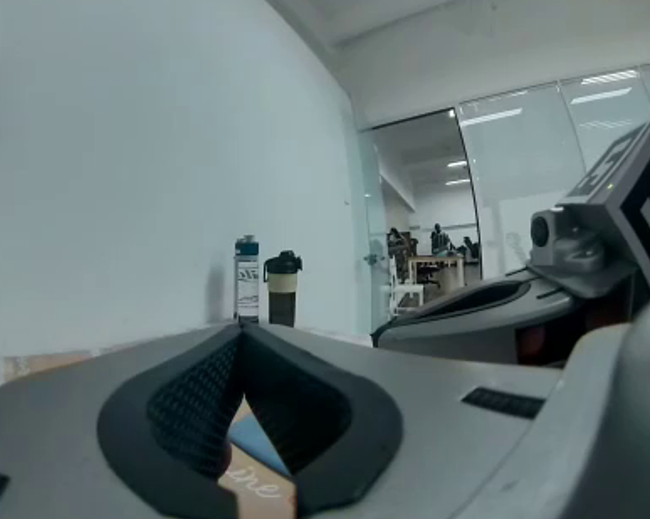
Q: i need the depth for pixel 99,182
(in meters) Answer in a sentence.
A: It's about 0.38 meters away.
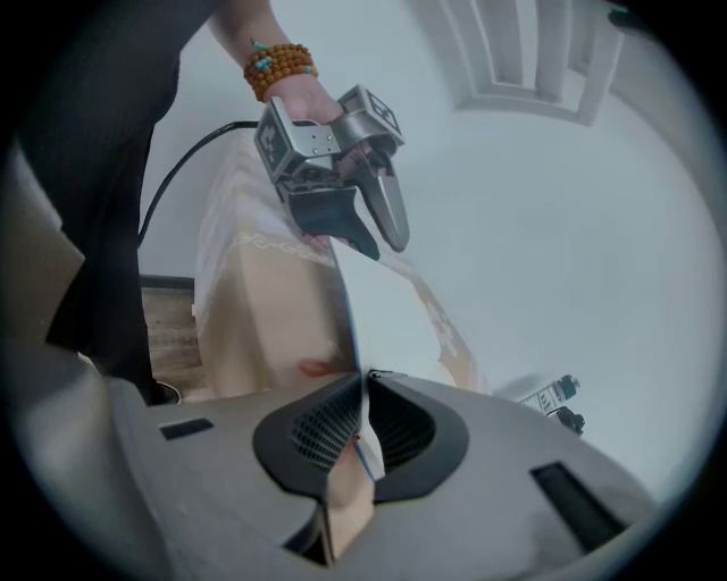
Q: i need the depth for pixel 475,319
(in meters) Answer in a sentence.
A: It's about 0.52 meters away.
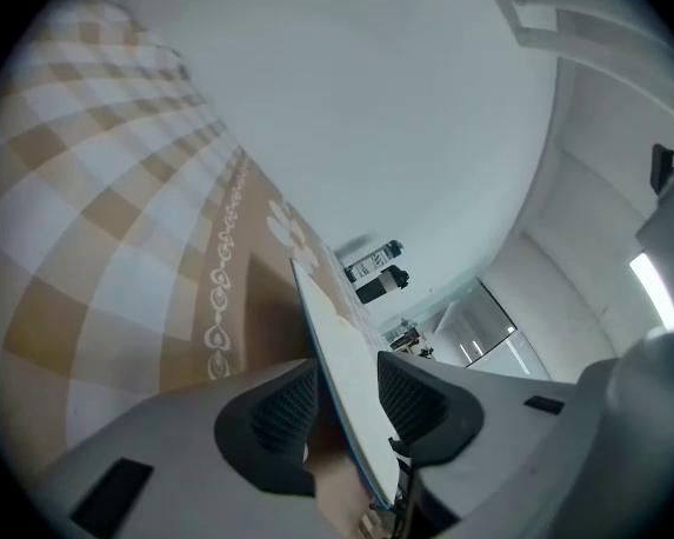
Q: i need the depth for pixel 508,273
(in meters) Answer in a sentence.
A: It's about 2.05 meters away.
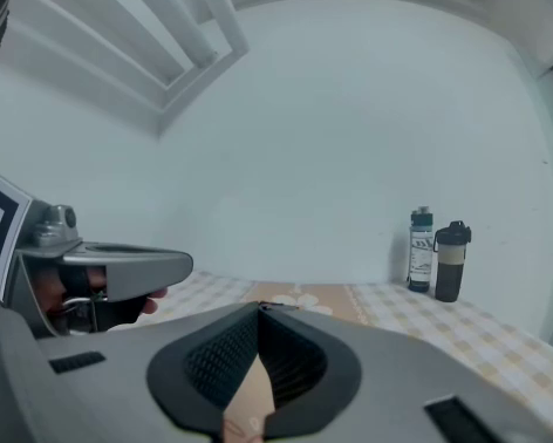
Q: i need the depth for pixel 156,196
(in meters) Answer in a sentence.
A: It's about 0.76 meters away.
